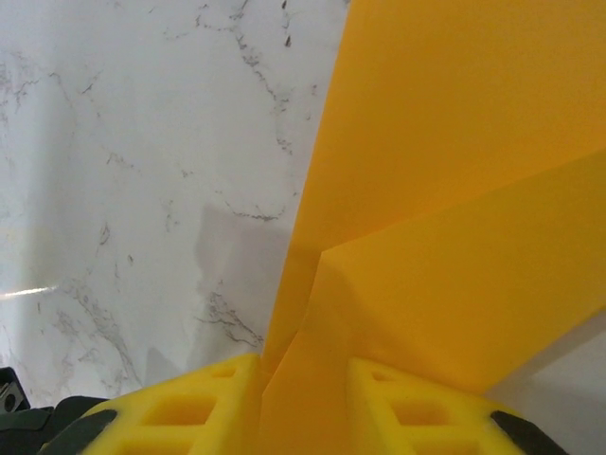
Compute the depth of the point at (525, 200) in camera coordinates.
6.7cm

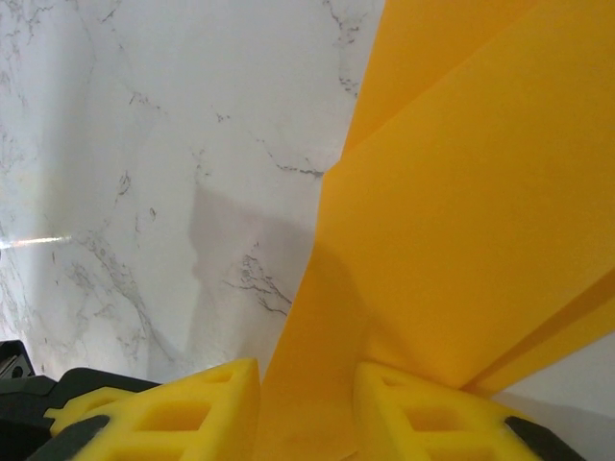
Compute the depth of the point at (485, 371) in camera coordinates.
7.4cm

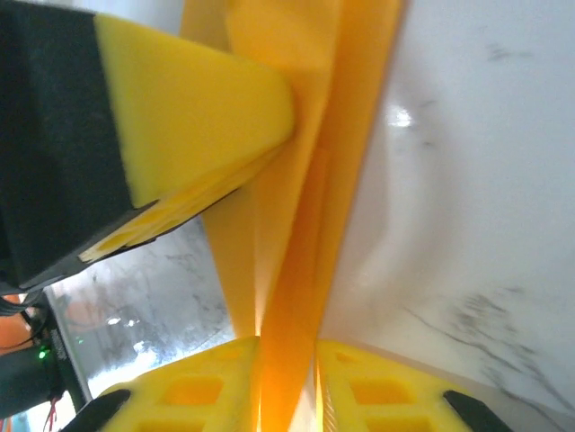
Compute the depth of the point at (107, 186) in camera coordinates.
6.4cm

